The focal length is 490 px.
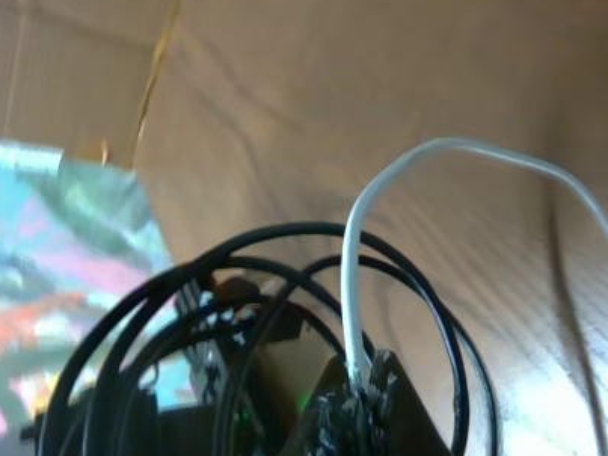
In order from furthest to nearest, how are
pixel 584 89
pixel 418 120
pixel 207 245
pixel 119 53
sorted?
pixel 119 53
pixel 207 245
pixel 418 120
pixel 584 89

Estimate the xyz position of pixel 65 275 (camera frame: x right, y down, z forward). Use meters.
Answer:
(-0.436, 0.088, 0.944)

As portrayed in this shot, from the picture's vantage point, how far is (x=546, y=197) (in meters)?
0.238

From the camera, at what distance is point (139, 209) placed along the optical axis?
925mm

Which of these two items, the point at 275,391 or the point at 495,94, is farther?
the point at 275,391

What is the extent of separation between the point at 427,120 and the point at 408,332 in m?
0.137

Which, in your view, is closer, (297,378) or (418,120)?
(418,120)

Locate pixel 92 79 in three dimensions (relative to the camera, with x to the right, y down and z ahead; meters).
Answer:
(-0.314, -0.222, 0.760)

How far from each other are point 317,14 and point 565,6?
236 millimetres

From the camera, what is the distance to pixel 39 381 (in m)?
1.059

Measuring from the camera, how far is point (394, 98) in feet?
1.103

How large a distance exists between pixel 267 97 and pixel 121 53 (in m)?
0.381

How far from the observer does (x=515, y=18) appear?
26.1cm

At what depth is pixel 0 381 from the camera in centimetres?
101.7

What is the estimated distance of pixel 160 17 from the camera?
0.743 meters

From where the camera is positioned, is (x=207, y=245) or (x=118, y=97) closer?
(x=207, y=245)

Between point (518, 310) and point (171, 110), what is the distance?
1.954 feet

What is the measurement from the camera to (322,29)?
0.417 meters

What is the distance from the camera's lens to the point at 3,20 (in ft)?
2.206

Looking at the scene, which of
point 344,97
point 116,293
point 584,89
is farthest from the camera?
point 116,293

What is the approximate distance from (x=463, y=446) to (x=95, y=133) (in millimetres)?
742

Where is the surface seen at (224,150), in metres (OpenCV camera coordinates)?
(-0.088, -0.087, 0.557)

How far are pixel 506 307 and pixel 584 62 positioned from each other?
0.129m
